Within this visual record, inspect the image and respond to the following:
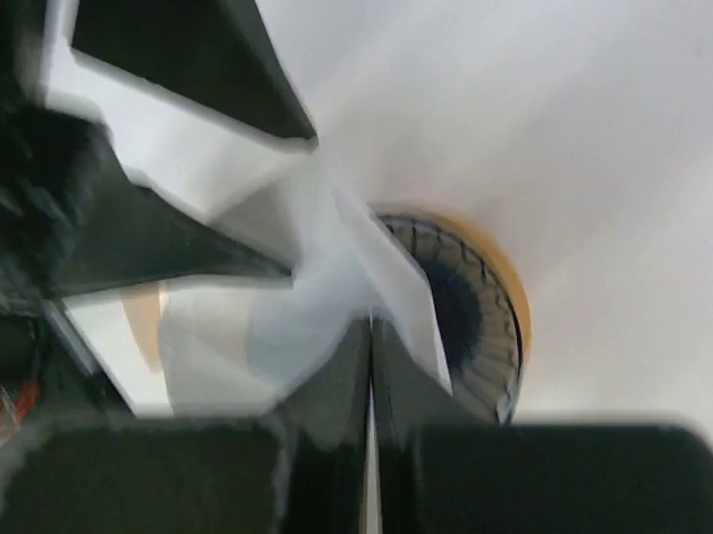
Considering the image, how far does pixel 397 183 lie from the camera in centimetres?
39.3

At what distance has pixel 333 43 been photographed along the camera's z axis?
0.406 metres

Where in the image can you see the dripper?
(472, 323)

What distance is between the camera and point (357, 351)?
0.347ft

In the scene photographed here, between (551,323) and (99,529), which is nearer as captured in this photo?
(99,529)

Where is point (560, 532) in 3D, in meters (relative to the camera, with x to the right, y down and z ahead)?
(0.012, 0.015, 0.028)

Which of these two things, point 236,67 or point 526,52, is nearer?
point 236,67

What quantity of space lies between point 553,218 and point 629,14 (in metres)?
0.159

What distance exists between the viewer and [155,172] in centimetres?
44.0

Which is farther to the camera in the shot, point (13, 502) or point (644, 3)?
point (644, 3)

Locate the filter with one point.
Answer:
[329,232]

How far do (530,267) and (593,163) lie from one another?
0.292 ft

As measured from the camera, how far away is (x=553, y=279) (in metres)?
0.366

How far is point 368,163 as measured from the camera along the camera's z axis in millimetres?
398

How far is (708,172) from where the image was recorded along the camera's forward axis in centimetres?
34.4

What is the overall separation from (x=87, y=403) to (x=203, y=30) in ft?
1.358

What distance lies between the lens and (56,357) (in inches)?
17.84

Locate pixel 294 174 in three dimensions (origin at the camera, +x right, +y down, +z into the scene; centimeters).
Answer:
(-5.0, -7.5, 41.1)

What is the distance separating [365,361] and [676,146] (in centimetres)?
35.2
